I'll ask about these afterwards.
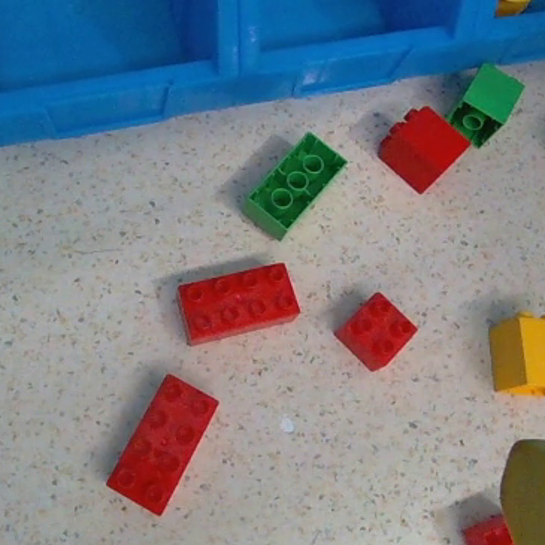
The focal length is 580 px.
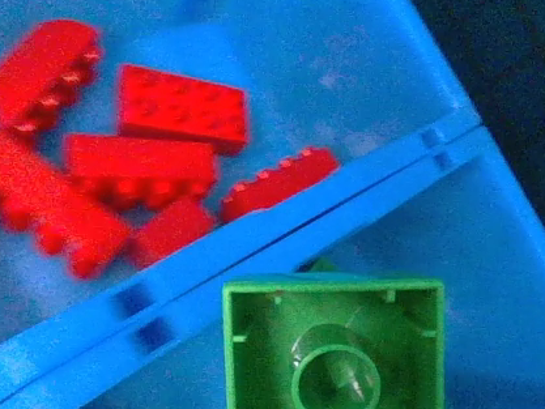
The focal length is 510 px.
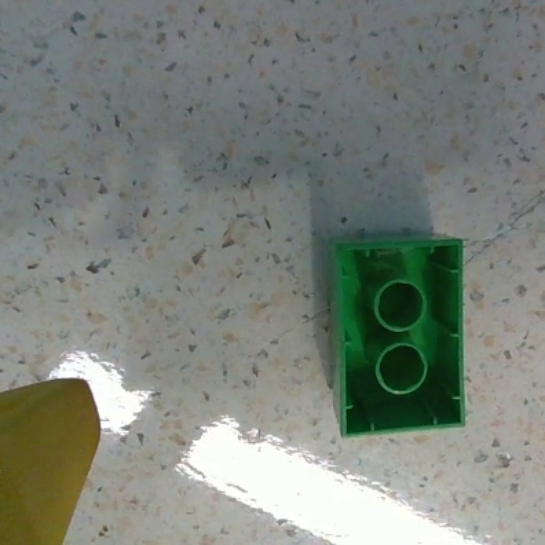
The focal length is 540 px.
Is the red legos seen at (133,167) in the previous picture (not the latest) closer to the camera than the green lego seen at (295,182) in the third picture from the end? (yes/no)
Yes.
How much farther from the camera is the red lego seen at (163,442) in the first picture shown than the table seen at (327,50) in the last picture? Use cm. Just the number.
15
